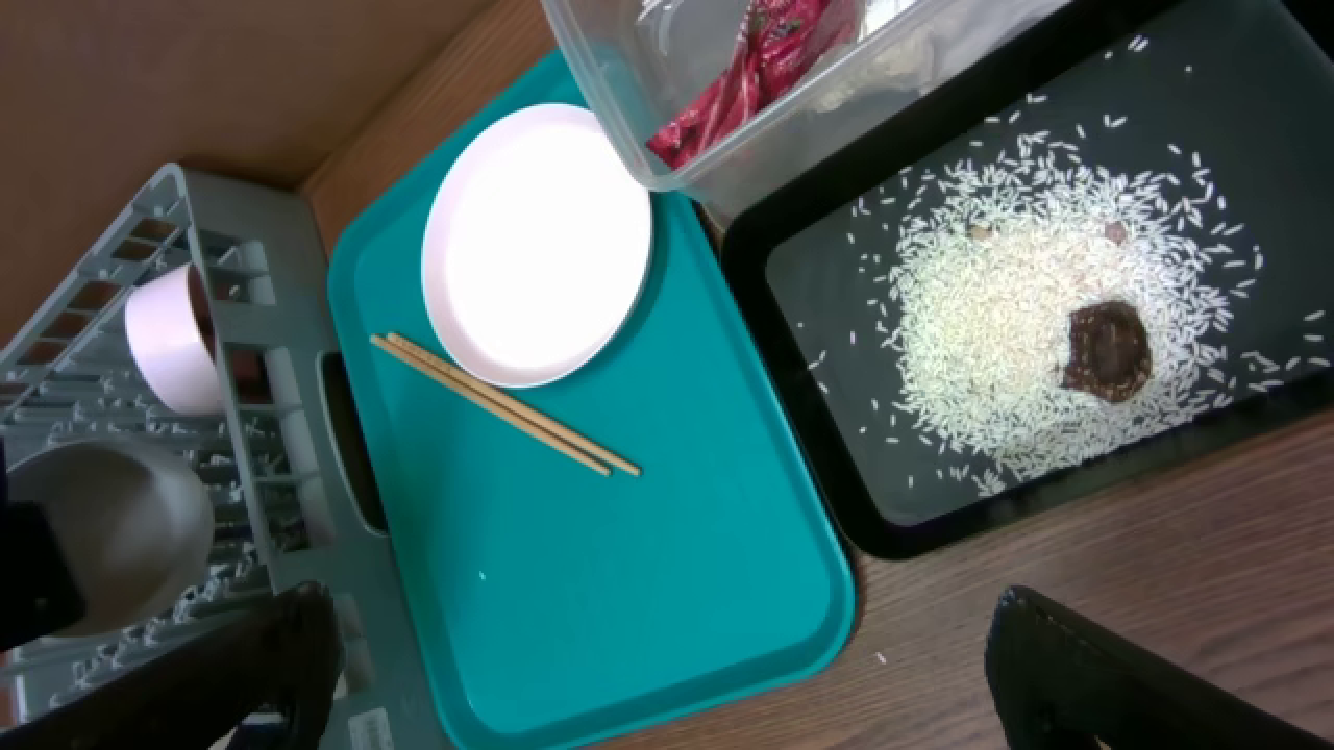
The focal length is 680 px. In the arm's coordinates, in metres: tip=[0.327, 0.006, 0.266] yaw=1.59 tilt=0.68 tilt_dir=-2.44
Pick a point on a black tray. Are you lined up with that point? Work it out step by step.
Black tray: pixel (1253, 111)
Spot straight below the gripper: (912, 484)
Error right in the picture ≈ 0.140 m
Error up in the picture ≈ 0.160 m
Picture right, in the arm's axes = (cos(yaw), sin(yaw)) = (cos(1.59), sin(1.59)) = (-0.019, 1.000)
Picture up, in the arm's axes = (-sin(yaw), cos(yaw)) = (-1.000, -0.019)
Move = error right × picture right + error up × picture up = 0.140 × (-0.019, 1.000) + 0.160 × (-1.000, -0.019) = (-0.163, 0.137) m
Goal = tip + move = (0.327, 0.006) + (-0.163, 0.137) = (0.164, 0.143) m
Distance to move = √((-0.163)² + 0.137²) = 0.213 m
Lined up (within 0.02 m)? 0.213 ≥ 0.02, so no
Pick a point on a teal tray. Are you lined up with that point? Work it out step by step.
Teal tray: pixel (628, 601)
Spot straight below the gripper: (912, 484)
Error right in the picture ≈ -0.164 m
Error up in the picture ≈ -0.077 m
Picture right, in the arm's axes = (cos(yaw), sin(yaw)) = (cos(1.59), sin(1.59)) = (-0.019, 1.000)
Picture up, in the arm's axes = (-sin(yaw), cos(yaw)) = (-1.000, -0.019)
Move = error right × picture right + error up × picture up = -0.164 × (-0.019, 1.000) + (-0.077) × (-1.000, -0.019) = (0.080, -0.163) m
Goal = tip + move = (0.327, 0.006) + (0.080, -0.163) = (0.407, -0.157) m
Distance to move = √(0.080² + (-0.163)²) = 0.182 m
Lined up (within 0.02 m)? 0.182 ≥ 0.02, so no
